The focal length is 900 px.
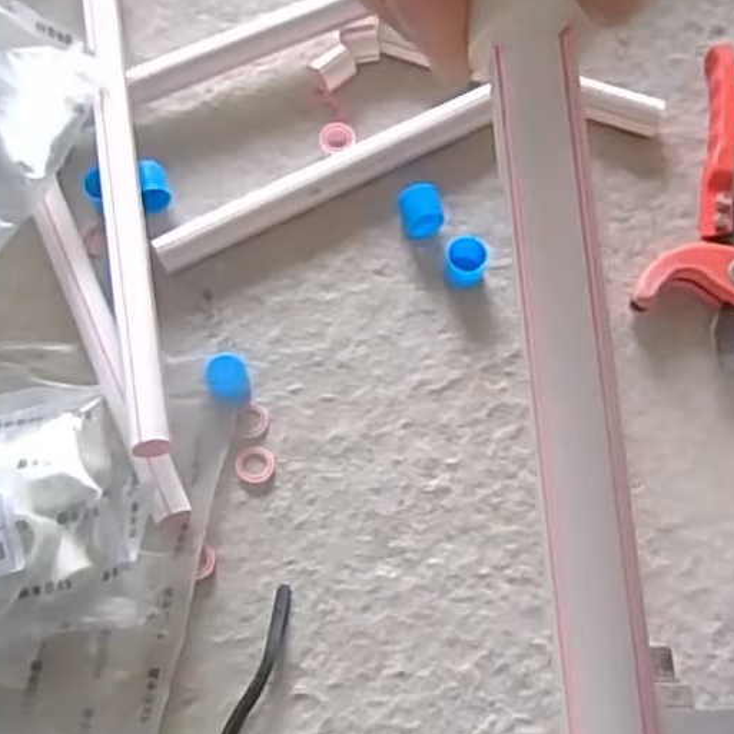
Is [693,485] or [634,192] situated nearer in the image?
[693,485]

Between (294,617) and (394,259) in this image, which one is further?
(394,259)

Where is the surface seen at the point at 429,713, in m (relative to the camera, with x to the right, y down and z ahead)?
(0.032, 0.177, 0.446)

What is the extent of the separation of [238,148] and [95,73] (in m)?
0.092

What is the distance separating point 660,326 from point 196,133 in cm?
29.7

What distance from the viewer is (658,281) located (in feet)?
1.680

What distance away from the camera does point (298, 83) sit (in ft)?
1.882

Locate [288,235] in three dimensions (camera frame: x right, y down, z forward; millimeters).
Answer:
(-46, -74, 535)

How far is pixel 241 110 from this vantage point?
571 millimetres

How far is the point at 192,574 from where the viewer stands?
46.3 centimetres

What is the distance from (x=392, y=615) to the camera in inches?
18.23

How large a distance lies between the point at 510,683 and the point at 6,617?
25.3 centimetres

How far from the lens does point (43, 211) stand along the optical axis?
19.88 inches

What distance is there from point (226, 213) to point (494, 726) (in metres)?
0.316

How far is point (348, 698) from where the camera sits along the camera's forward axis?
44.7 centimetres

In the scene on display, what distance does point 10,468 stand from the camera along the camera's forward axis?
0.436m

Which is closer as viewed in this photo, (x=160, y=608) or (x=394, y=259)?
(x=160, y=608)

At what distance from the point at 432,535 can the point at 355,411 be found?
8.1cm

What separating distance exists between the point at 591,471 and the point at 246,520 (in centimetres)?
30.8

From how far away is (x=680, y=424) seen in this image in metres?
0.507

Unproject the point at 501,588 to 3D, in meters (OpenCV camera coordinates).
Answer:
(0.071, 0.118, 0.469)
